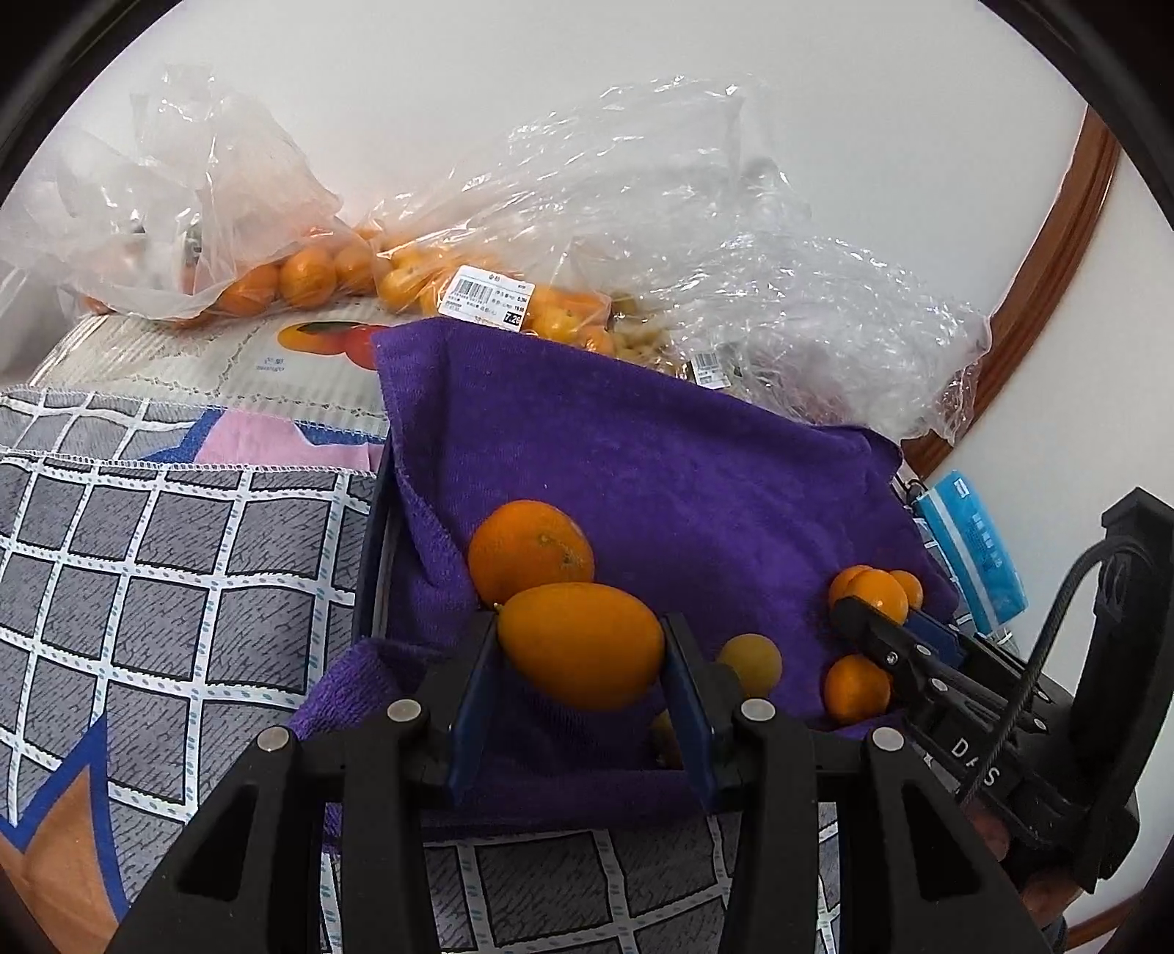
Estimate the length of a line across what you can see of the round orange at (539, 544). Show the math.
Real size ≈ 3.8 cm
Edge pixels: (467, 563), (583, 533)
Size in the image = √((583 - 467)² + (563 - 533)²) = 120 px
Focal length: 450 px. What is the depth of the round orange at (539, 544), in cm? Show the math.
Distance from the camera = focal length × real size / size in the image = 450 × 3.8 / 120 = 14.2 cm
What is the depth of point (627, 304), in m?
0.293
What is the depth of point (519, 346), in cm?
21.1
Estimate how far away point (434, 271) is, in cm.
25.0
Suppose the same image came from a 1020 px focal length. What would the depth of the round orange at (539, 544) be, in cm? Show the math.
Distance from the camera = focal length × real size / size in the image = 1020 × 3.8 / 120 = 32.3 cm
